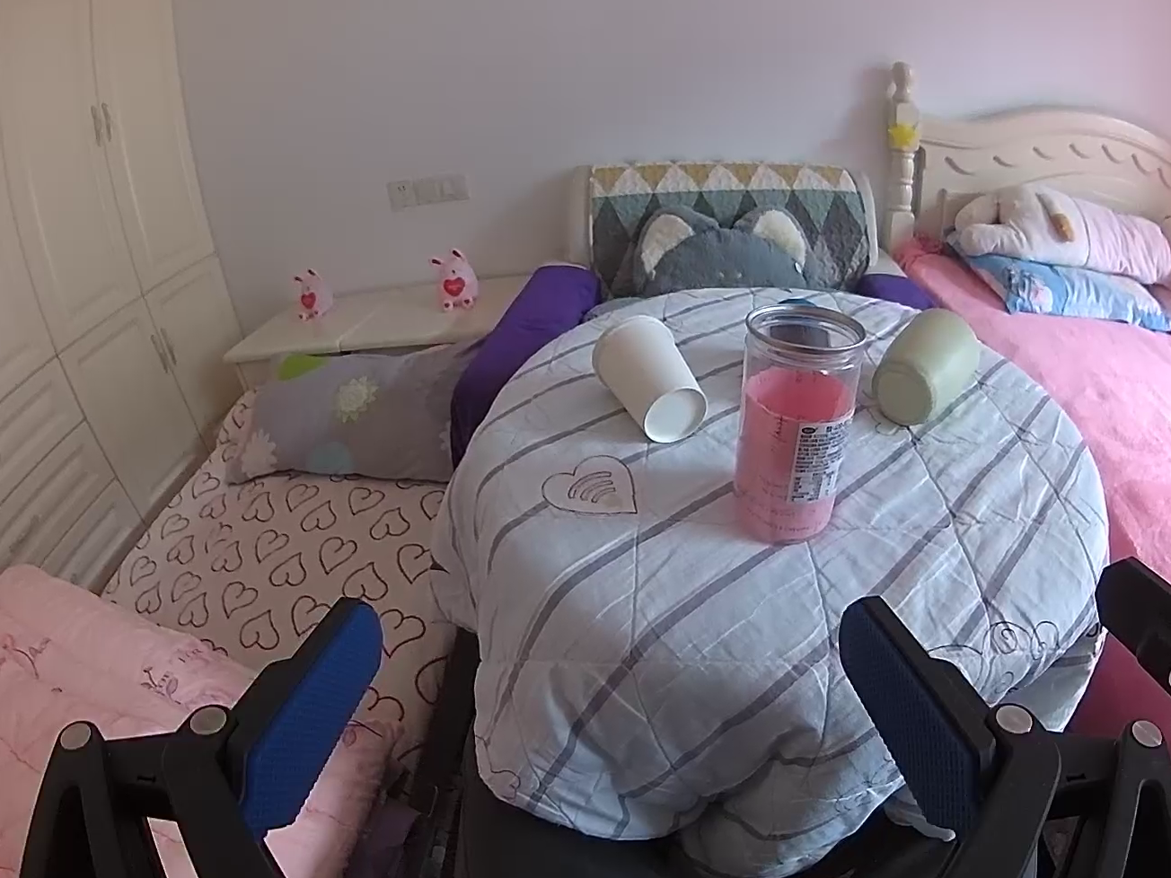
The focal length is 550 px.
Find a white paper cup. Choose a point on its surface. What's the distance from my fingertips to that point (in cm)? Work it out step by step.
Where the fingertips would meet: pixel (605, 587), depth: about 13.1 cm
White paper cup: pixel (651, 381), depth: about 41.1 cm
Forward = object depth - fingertip depth = 41.1 - 13.1 = 28.0 cm
Right of the fingertips: about 3.4 cm
Down from the fingertips: about -8.1 cm
Total distance = sqrt(forward^2 + right^2 + down^2) = sqrt(28.0^2 + 3.4^2 + (-8.1)^2) = 29.3 cm
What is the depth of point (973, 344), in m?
0.413
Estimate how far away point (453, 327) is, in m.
1.312
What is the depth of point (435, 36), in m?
1.173
